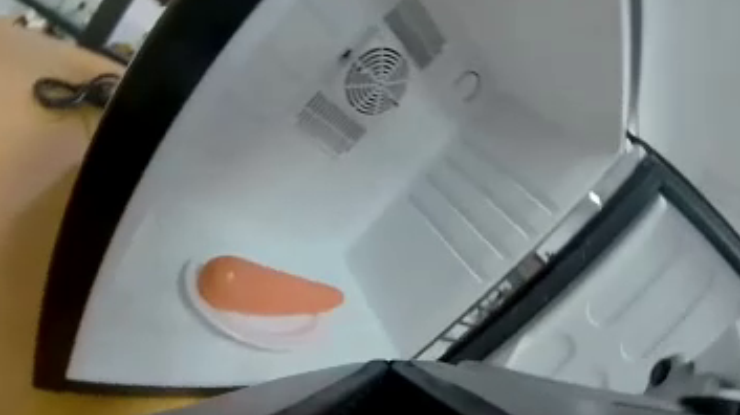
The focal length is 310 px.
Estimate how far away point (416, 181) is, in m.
0.522
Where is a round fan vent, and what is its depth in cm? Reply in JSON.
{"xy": [376, 78], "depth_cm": 37.3}
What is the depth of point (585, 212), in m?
0.350
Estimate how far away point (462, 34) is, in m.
0.392
